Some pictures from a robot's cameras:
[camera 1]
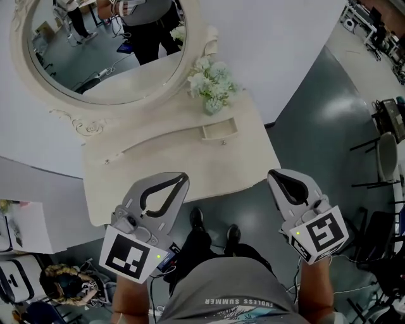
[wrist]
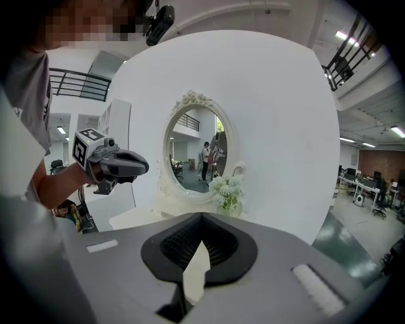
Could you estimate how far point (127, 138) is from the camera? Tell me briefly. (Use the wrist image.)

It's roughly 1082 mm from the lens.

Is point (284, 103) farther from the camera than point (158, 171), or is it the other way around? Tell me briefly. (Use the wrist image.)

Point (158, 171), it's more distant.

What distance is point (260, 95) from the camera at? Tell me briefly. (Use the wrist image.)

376 mm.

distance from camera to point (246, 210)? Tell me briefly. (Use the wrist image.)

Approximately 475 mm.

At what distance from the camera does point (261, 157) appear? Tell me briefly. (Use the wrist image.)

Looks like 415 mm.

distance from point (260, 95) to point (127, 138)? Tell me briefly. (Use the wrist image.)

It's about 1475 mm.

